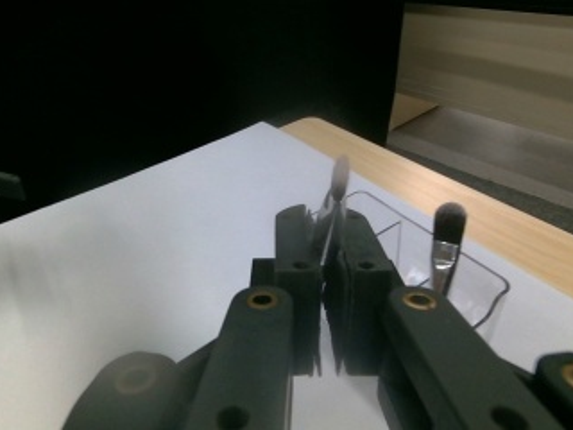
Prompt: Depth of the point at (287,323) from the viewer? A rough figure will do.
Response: Approximately 0.06 m.

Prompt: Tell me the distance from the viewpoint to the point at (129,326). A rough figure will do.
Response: Approximately 0.35 m.

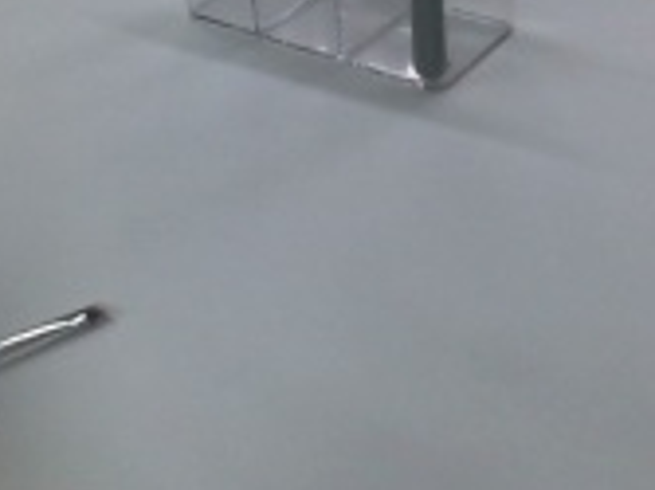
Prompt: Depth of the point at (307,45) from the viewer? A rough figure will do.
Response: Approximately 0.32 m.

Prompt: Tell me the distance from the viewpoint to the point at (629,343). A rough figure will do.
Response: Approximately 0.21 m.

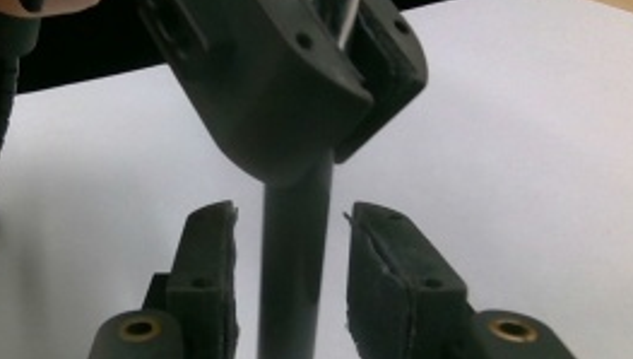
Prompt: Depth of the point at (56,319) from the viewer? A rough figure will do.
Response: Approximately 0.22 m.

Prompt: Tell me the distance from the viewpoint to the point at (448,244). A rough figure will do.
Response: Approximately 0.25 m.

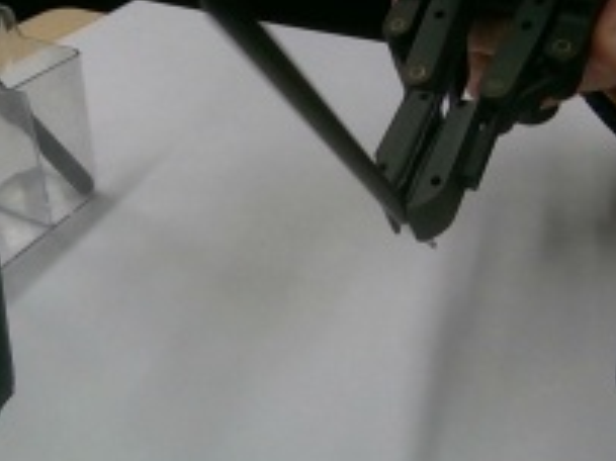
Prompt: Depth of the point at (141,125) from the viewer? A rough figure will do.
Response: Approximately 0.44 m.

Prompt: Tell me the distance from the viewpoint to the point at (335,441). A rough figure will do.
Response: Approximately 0.25 m.

